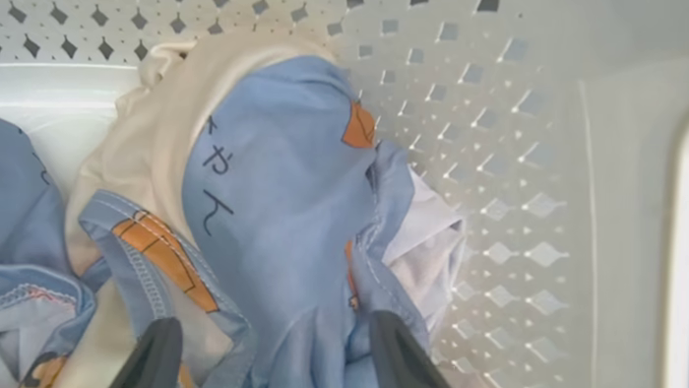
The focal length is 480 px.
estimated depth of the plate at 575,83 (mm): Not in view
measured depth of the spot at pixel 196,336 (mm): 127
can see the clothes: True
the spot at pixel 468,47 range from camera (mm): 130
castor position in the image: No castor in this image
